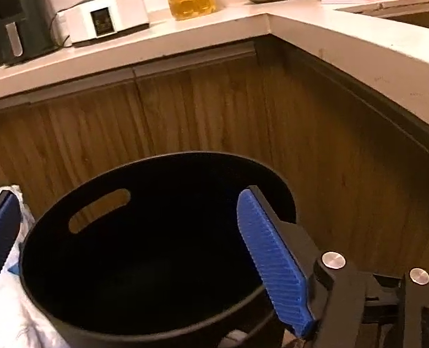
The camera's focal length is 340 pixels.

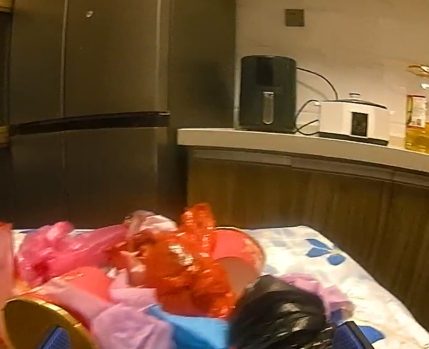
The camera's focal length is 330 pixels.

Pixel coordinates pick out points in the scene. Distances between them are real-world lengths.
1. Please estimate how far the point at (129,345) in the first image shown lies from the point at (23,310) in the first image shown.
192 millimetres
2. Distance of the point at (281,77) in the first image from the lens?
745 millimetres
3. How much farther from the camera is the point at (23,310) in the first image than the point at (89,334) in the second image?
116 millimetres
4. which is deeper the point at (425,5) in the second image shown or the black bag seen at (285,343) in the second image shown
the point at (425,5) in the second image shown
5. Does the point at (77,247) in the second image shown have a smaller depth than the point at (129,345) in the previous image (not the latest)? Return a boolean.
false
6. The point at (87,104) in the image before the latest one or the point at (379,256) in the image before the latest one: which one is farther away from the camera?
the point at (87,104) in the image before the latest one
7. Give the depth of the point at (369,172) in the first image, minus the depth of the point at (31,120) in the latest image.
-635 millimetres
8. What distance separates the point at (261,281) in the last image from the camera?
187 millimetres
